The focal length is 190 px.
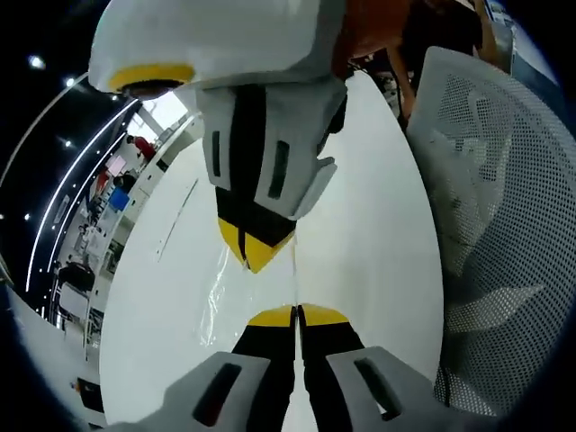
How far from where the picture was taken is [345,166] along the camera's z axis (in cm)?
29.0

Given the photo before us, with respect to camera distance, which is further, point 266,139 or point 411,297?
point 411,297

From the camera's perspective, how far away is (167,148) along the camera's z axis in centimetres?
222.0

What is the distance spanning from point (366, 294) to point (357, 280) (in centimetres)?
1.9

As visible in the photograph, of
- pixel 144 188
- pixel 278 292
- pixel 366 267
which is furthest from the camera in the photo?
pixel 144 188

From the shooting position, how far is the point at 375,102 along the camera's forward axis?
36.1 cm

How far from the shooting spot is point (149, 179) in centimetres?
184.2

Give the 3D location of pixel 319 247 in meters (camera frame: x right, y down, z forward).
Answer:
(0.033, 0.035, 0.234)

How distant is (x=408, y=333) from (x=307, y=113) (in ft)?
0.629

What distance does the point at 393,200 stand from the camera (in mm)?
217

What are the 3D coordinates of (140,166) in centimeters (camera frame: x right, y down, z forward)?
(-347.1, -118.3, 321.1)

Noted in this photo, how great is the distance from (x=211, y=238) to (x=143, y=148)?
14.115ft

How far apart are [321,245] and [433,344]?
17.6 centimetres

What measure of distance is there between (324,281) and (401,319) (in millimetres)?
97

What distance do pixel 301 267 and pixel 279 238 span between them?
13.4cm

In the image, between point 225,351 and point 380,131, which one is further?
point 380,131

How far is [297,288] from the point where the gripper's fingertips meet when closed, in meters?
0.097

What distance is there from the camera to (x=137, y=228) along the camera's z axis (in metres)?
0.717

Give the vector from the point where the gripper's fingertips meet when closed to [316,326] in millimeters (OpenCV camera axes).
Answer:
(14, 2, -42)

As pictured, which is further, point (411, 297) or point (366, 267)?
point (366, 267)

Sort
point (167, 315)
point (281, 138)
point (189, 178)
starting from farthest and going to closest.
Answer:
1. point (189, 178)
2. point (167, 315)
3. point (281, 138)

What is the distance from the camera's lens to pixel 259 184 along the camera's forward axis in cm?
9.0

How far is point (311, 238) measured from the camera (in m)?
0.247

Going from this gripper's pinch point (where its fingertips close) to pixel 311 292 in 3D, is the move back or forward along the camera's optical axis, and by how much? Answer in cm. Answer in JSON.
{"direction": "forward", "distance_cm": 8.0}

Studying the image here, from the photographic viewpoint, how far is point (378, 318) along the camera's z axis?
0.511ft

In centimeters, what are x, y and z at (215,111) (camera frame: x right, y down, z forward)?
(-4.0, -5.6, 8.2)

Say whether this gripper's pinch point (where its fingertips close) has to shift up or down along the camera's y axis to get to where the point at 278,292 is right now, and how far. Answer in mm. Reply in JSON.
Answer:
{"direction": "down", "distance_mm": 41}
